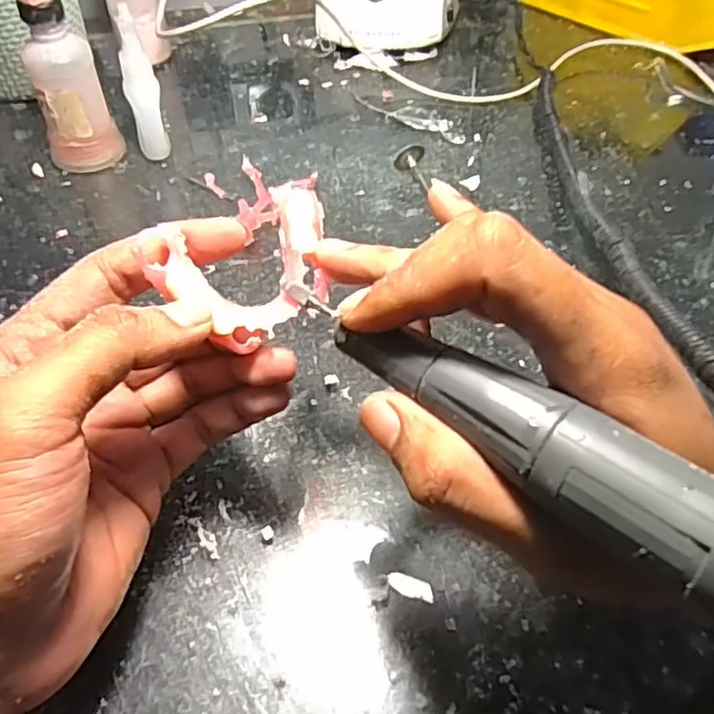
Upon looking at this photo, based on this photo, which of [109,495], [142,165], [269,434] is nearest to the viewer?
[109,495]

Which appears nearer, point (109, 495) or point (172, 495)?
point (109, 495)

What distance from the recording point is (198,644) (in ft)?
0.772

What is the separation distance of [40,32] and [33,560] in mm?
302

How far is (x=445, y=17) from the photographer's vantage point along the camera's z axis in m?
0.486

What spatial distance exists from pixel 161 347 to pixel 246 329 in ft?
0.096

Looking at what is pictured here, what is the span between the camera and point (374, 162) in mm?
413

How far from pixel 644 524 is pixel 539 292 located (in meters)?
0.056

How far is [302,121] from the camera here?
17.47 inches

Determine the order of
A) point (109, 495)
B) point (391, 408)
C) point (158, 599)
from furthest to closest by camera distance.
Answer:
point (158, 599), point (109, 495), point (391, 408)

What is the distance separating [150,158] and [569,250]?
0.855 feet

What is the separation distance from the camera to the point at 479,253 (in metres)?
0.156

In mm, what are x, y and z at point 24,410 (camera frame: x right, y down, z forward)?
(-81, 13, 163)

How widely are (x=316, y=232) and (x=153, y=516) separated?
11.2 cm

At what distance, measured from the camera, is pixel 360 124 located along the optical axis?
44.1 cm

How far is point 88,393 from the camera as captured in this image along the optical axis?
0.577ft

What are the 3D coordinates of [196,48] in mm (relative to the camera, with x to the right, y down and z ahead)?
(-124, -239, 502)

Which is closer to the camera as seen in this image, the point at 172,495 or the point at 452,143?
the point at 172,495

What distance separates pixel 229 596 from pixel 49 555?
9.1 cm

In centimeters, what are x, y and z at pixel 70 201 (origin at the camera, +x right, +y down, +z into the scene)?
(-16.7, -9.1, 38.5)

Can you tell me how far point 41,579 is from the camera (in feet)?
0.555

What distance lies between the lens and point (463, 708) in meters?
0.224

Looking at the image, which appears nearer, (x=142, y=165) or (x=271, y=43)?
(x=142, y=165)
